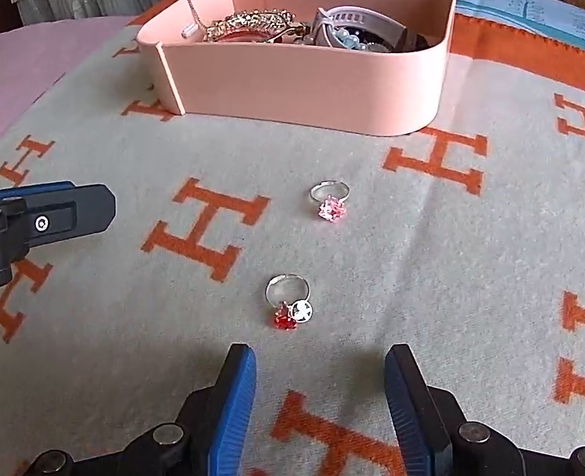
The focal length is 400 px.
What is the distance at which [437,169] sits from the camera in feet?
0.58

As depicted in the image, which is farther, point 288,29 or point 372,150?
point 288,29

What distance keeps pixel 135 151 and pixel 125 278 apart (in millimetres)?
86

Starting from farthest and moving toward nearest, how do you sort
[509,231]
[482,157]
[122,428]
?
1. [482,157]
2. [509,231]
3. [122,428]

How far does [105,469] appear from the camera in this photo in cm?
6.4

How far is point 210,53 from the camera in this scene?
187 millimetres

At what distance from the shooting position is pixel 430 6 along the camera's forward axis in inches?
9.18

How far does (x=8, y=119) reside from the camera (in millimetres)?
569

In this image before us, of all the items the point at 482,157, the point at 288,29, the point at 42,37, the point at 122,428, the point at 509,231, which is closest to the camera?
the point at 122,428

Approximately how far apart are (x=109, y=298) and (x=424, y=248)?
0.13m

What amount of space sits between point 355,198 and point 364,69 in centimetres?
5.8

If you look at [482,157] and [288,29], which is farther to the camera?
[288,29]

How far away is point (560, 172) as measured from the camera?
16.6cm

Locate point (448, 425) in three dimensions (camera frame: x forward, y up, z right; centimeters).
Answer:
(7.7, -4.1, 3.4)

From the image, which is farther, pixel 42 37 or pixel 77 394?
pixel 42 37

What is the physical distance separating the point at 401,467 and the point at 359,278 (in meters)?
0.07

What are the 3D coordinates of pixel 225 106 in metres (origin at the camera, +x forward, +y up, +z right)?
(0.214, 0.073, -0.037)

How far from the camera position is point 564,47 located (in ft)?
0.80

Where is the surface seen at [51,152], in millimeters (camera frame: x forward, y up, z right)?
(235, 60, -165)

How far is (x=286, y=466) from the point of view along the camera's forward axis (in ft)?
0.36

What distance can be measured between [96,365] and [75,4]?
1.92 m

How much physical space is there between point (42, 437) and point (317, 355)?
116 millimetres

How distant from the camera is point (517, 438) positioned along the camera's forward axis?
103 mm
